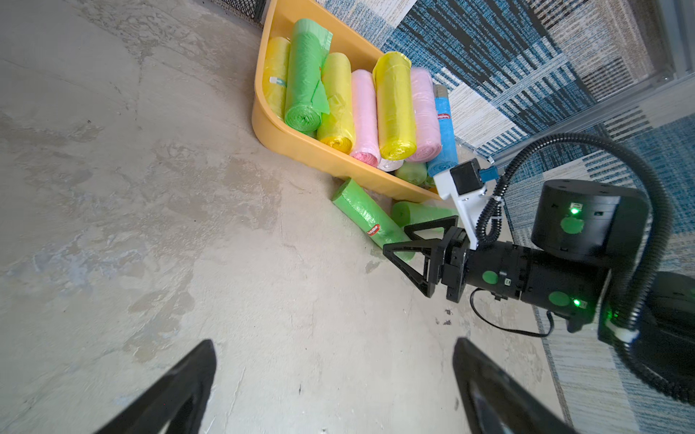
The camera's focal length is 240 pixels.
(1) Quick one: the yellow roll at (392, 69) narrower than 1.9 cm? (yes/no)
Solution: No
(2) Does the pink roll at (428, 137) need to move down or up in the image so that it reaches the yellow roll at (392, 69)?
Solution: Up
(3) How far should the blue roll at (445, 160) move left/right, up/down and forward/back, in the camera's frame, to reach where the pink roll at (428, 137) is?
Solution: Left by 3 cm, up by 2 cm, back by 2 cm
